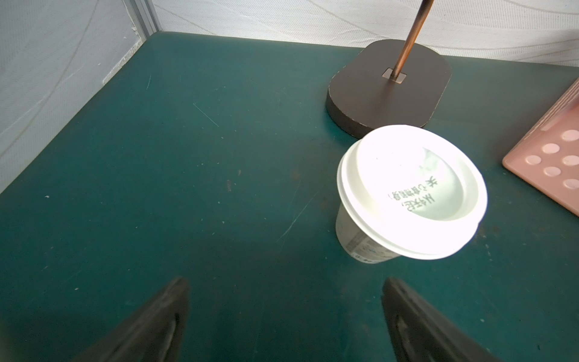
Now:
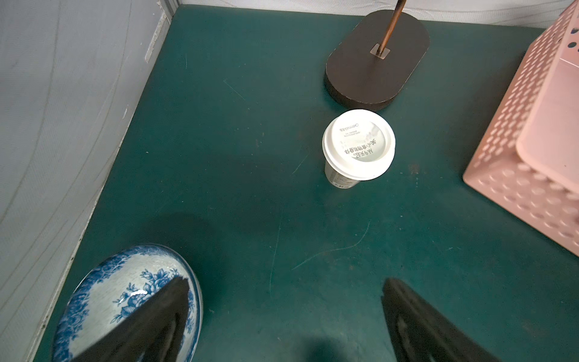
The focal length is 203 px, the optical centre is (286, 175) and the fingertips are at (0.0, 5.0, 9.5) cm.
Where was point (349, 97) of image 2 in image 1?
[362, 123]
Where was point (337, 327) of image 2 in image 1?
out of view
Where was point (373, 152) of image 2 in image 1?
[436, 202]
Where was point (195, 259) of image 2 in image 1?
out of view
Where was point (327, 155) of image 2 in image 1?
[348, 201]
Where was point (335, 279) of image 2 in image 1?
out of view
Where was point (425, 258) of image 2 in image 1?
out of view
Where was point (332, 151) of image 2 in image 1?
[360, 194]
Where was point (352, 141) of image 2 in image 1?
[395, 178]
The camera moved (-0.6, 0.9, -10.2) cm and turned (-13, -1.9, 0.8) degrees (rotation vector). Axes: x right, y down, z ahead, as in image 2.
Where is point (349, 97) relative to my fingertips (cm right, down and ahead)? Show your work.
In image 1: (362, 123)
Lens distortion: small, but non-square pixels can throw off triangulation
Depth ~ 29.5 cm
Right of the camera ~ 9.1 cm
Down from the camera ~ -10.6 cm
From the fingertips = (right, down, depth) - fingertips = (9.1, -10.6, 29.5) - (0.0, 5.0, 9.5) = (9.1, -15.6, 20.0) cm
Between the fingers? no
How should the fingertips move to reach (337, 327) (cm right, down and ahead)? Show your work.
In image 1: out of view, so can't triangulate
Depth ~ 20.8 cm
Right of the camera ~ 5.3 cm
Down from the camera ~ 14.7 cm
From the fingertips = (right, down, depth) - fingertips = (5.3, 14.7, 20.8) - (0.0, 5.0, 9.5) = (5.3, 9.7, 11.3) cm
Between the fingers? no
